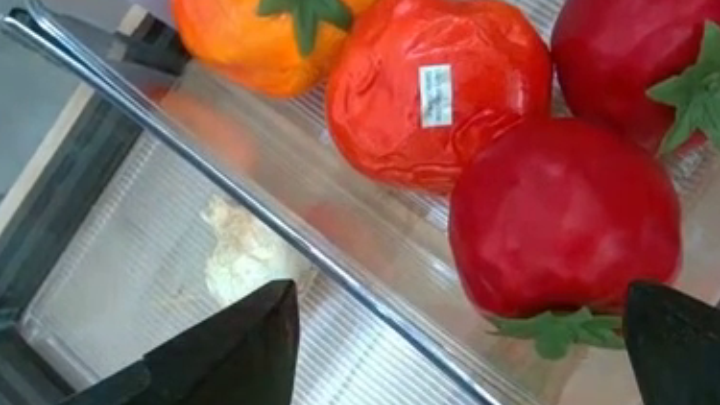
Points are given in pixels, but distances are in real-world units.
Prompt: What is the direct line distance between pixel [319, 37] and pixel [661, 206]?
Response: In the real scene, pixel [319, 37] and pixel [661, 206] are separated by 13.4cm, point to point.

Prompt: Judging from the image, how far is pixel [528, 100] from pixel [569, 4]?
Response: The 3D distance between pixel [528, 100] and pixel [569, 4] comes to 3.9cm.

Prompt: Which is the more distant of pixel [528, 100] and pixel [12, 265]?
Response: Between pixel [528, 100] and pixel [12, 265], the more distant from the lens is pixel [12, 265].

Prompt: Is pixel [661, 206] further away from the camera than pixel [569, 4]? Reply YES or NO.
Response: NO

Prompt: What's the front-to-back distance from pixel [379, 311] to pixel [319, 37], relative to the camera?
Response: The camera's distance to pixel [319, 37] is greater than its distance to pixel [379, 311] by 6.6cm.

Prompt: how far away is pixel [35, 271] from pixel [12, 265]
Response: A string stretched from pixel [12, 265] to pixel [35, 271] would measure 1.0cm.

